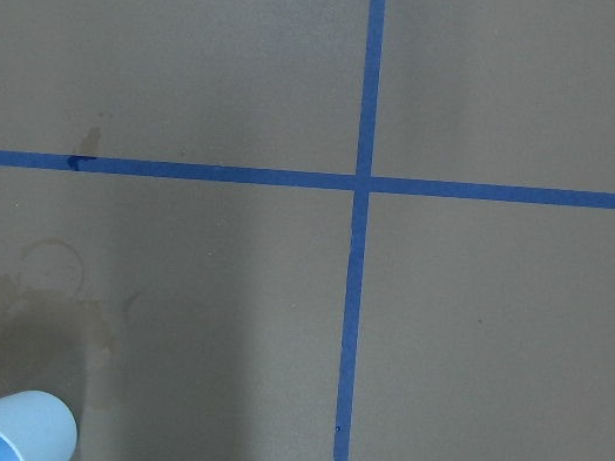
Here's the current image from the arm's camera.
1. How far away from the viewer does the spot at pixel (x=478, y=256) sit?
approximately 0.357 metres
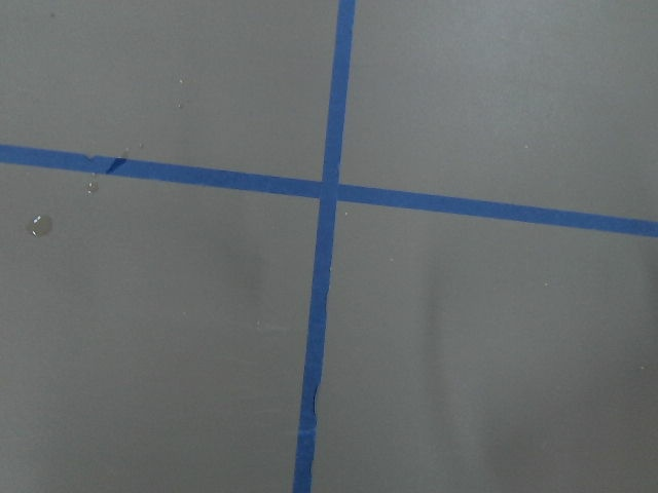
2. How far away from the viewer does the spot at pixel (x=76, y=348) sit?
approximately 0.257 metres
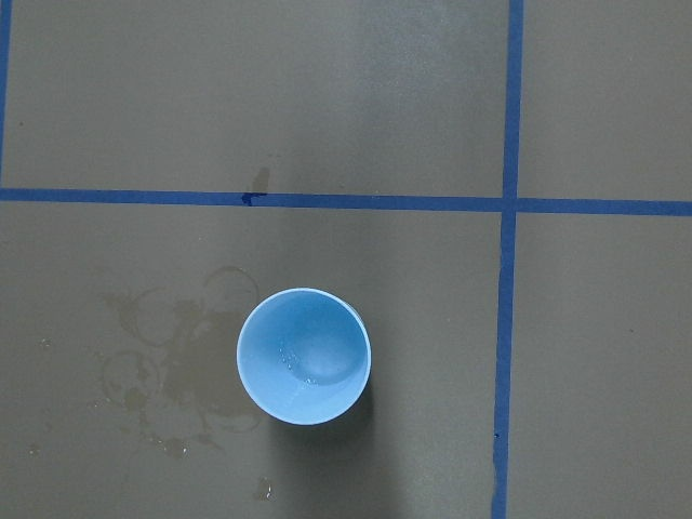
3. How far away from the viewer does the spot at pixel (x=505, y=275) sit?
approximately 0.350 metres
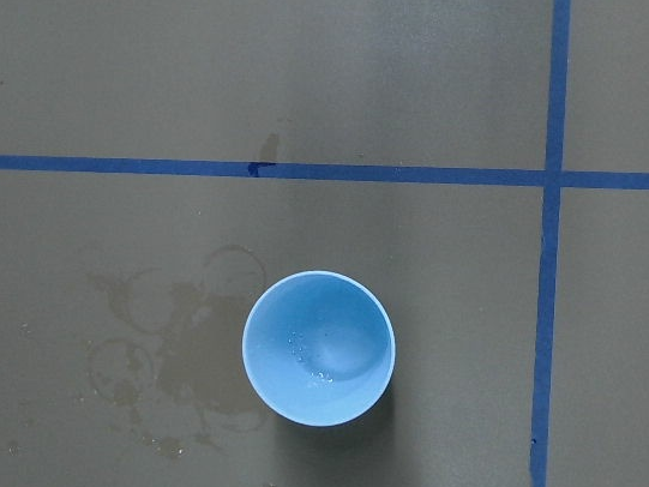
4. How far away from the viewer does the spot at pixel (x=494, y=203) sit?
approximately 0.341 metres
